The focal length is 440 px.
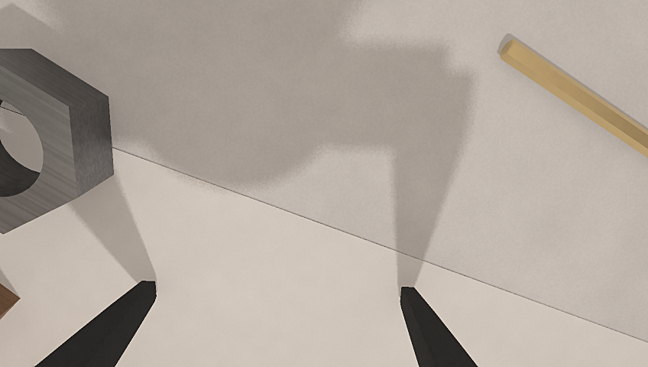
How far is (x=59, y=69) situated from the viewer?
0.114 m

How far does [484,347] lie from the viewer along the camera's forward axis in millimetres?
146

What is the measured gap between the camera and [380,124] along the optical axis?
123 millimetres

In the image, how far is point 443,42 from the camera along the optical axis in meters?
0.117

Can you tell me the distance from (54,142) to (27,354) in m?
0.085

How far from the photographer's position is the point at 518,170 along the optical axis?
12.8cm

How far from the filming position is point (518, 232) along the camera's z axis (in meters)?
0.134

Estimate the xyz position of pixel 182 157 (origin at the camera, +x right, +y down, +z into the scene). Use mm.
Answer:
(-41, -8, 125)

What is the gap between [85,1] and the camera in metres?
0.112

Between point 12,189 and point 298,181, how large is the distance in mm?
74

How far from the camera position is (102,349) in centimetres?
10.1

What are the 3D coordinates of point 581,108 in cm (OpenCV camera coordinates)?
(7.0, -2.1, 11.9)
